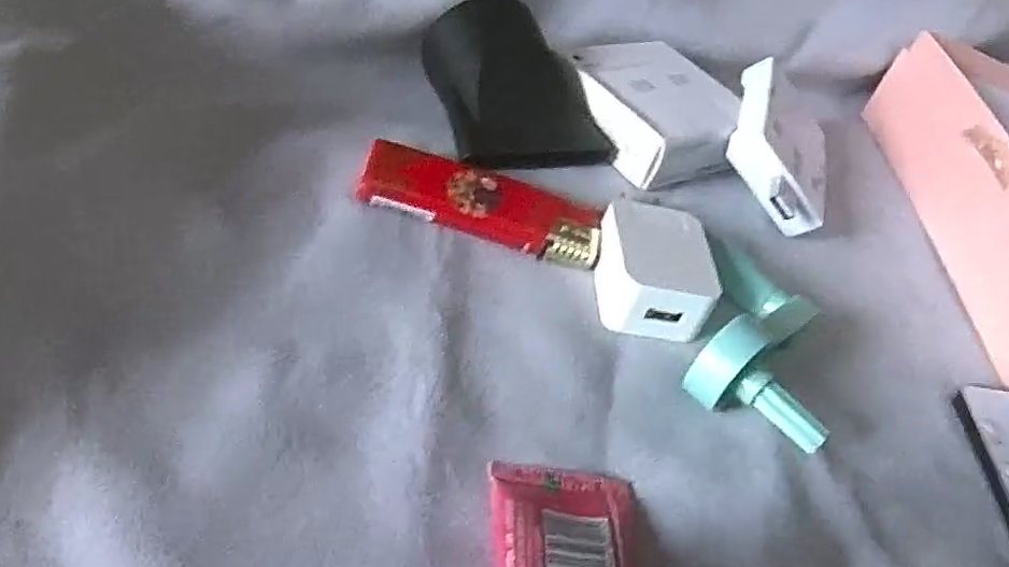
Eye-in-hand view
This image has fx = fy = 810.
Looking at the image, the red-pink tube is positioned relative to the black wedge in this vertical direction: down.
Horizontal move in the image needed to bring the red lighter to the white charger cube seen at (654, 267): right.
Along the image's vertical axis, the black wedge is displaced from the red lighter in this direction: up.
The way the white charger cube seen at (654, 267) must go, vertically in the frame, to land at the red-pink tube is down.
